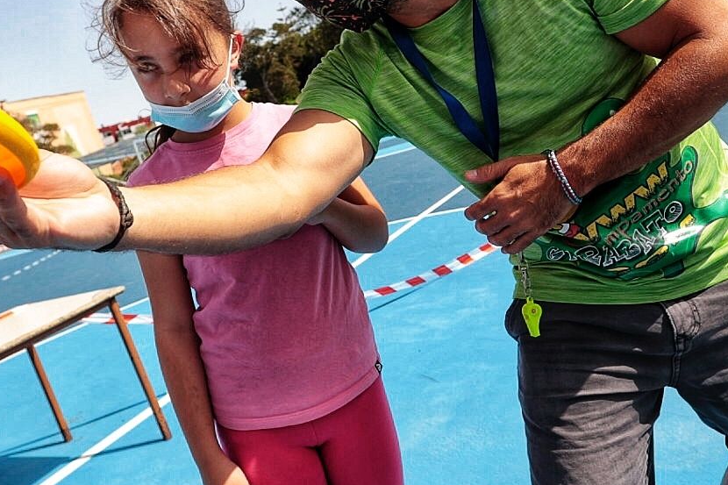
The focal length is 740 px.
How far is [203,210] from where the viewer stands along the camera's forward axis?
5.40 ft

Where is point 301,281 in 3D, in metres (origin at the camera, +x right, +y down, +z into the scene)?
(-0.18, 0.11, 2.19)

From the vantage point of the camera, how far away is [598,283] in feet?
6.79

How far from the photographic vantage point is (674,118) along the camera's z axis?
179 cm

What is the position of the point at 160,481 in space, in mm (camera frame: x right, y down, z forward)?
(-1317, 1548, 4982)

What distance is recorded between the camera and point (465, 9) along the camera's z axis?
199cm

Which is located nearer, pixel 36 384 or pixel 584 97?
pixel 584 97

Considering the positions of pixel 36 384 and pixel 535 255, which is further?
pixel 36 384

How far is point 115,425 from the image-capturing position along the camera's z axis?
20.3 feet

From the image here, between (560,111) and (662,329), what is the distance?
0.66 m

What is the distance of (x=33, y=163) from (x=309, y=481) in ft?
4.13

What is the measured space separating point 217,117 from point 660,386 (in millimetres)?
1519

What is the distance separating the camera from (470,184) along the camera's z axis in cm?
200

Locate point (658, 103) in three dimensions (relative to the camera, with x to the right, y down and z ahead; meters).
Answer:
(0.72, -0.34, 1.77)

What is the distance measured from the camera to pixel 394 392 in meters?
5.29

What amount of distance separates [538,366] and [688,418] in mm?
2327

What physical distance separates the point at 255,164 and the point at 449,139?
23.1 inches

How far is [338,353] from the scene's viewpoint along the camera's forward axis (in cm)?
223

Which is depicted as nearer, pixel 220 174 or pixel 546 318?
pixel 220 174

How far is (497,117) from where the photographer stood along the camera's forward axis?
2.03 meters

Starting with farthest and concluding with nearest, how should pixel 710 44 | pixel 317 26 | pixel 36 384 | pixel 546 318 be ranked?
pixel 317 26, pixel 36 384, pixel 546 318, pixel 710 44

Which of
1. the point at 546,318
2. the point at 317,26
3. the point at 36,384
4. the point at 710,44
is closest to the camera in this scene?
the point at 710,44

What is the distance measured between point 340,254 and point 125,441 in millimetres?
4093
